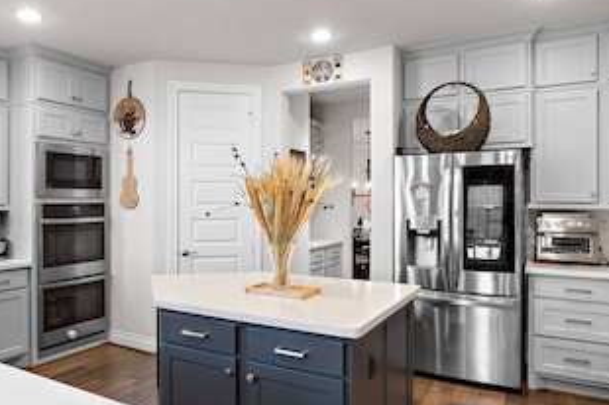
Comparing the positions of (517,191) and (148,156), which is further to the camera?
(148,156)

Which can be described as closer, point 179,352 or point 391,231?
point 179,352

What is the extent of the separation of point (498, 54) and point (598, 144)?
0.94m

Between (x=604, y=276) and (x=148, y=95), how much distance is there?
3629 millimetres

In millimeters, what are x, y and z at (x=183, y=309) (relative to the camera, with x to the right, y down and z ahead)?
(-568, 490, 2284)

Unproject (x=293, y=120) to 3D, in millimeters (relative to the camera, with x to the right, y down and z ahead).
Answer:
(-140, -779, 4876)

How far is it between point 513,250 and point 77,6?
3289mm

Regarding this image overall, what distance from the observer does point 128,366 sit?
3881 millimetres

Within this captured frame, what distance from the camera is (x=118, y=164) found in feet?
14.7

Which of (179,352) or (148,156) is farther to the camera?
(148,156)

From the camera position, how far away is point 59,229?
4.04 meters

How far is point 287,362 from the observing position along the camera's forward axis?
2.10 m

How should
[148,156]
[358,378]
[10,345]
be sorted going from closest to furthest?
1. [358,378]
2. [10,345]
3. [148,156]

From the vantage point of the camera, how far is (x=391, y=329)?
2.49m

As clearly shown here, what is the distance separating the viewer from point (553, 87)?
3892 mm

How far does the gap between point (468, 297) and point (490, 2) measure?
1.95m

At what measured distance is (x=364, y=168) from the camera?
21.8 feet

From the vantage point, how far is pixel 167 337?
2390 millimetres

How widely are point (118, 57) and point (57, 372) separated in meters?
2.62

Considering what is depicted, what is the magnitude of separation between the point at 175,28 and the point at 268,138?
4.44 feet

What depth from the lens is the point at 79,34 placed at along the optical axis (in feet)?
11.9

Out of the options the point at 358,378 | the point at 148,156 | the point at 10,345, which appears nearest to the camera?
the point at 358,378

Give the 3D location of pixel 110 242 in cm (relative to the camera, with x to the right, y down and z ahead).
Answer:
(-180, 37, 450)
